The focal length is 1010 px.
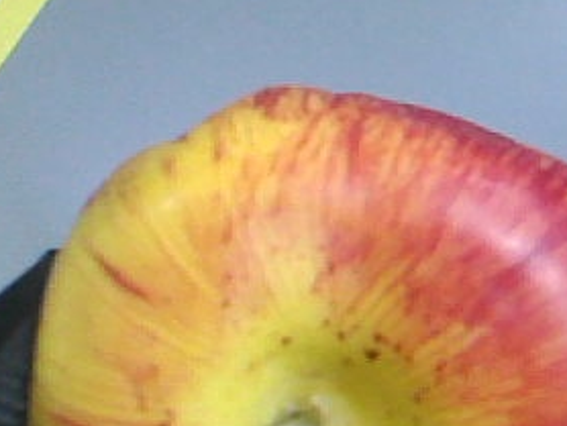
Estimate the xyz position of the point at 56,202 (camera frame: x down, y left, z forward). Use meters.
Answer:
(-0.014, 0.260, 1.187)

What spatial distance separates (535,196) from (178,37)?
117.0 cm

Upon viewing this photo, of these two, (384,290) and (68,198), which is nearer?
(384,290)

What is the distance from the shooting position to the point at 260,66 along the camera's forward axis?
47.90 inches

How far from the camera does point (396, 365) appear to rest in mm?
94

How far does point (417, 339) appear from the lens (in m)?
0.093

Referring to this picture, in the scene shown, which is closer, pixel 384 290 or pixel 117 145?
pixel 384 290

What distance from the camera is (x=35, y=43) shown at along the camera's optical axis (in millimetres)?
1238

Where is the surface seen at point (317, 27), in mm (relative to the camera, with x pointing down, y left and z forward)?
(-230, -40, 1224)

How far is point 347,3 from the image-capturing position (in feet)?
4.040

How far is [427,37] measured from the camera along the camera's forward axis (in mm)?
1210

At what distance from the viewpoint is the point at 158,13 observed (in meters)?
1.248

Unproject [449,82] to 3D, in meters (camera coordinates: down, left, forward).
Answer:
(-0.157, -0.200, 1.191)

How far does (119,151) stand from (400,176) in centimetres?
111.6

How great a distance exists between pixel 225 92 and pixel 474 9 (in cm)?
32.6

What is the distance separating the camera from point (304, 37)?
1223mm

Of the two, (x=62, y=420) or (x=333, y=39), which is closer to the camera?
(x=62, y=420)

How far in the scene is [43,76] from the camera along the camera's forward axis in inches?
48.34

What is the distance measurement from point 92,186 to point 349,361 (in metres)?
1.112

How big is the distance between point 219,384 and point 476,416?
0.023 metres

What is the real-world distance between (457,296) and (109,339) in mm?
32
